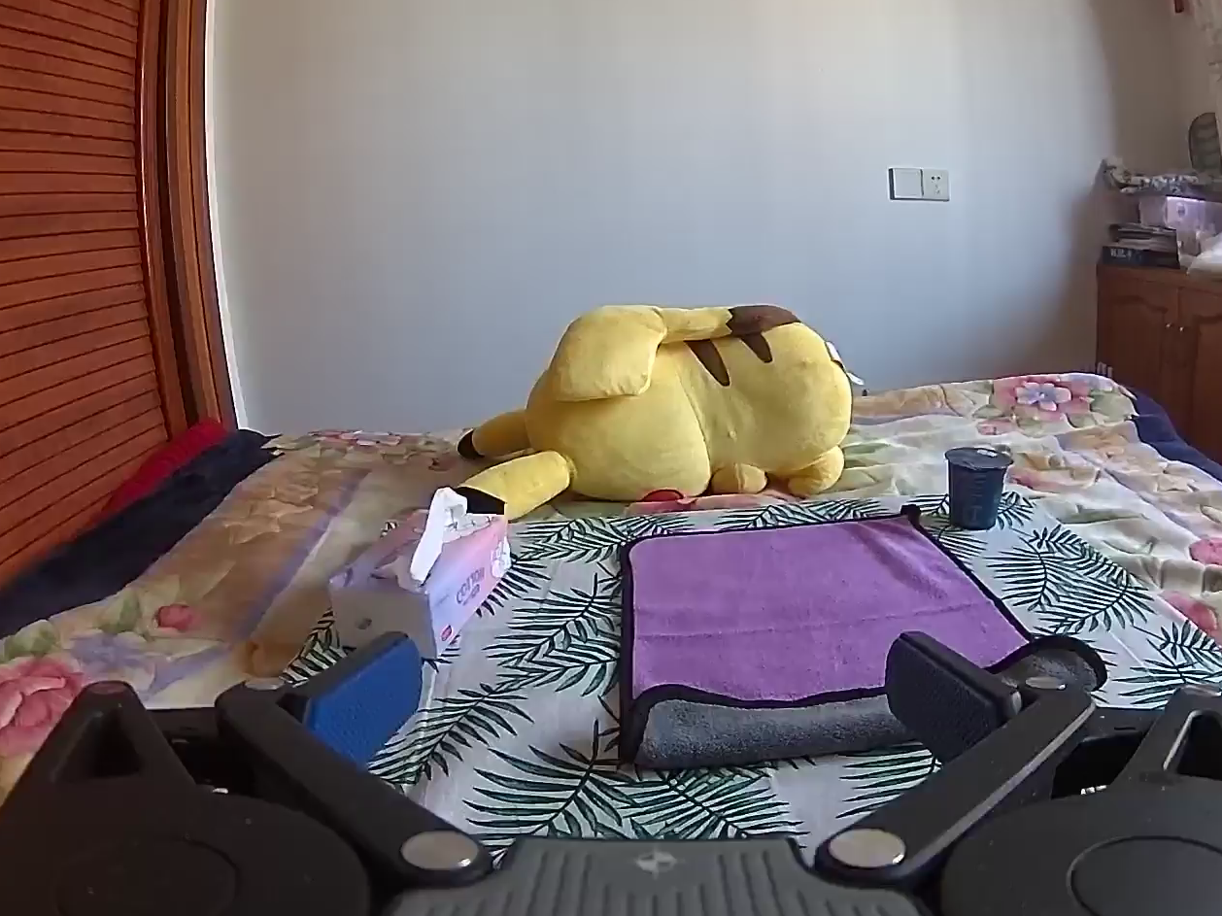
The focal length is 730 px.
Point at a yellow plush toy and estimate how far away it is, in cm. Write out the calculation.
Position in the image: (692, 411)
Opposite edges: (526, 403), (853, 403)
Size in the image = 853 - 526 = 327 px
True size ~ 37.9 cm
Depth = focal length * true size / size in the image = 730 * 37.9 / 327 = 84.6 cm
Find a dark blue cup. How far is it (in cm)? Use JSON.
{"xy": [978, 486], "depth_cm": 63.2}
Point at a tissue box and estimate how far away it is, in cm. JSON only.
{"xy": [429, 586], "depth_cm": 47.2}
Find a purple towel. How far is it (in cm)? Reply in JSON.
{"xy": [798, 605], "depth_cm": 52.6}
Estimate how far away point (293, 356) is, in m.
1.781
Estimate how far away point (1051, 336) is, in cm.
181.1
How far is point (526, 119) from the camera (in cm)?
161.8
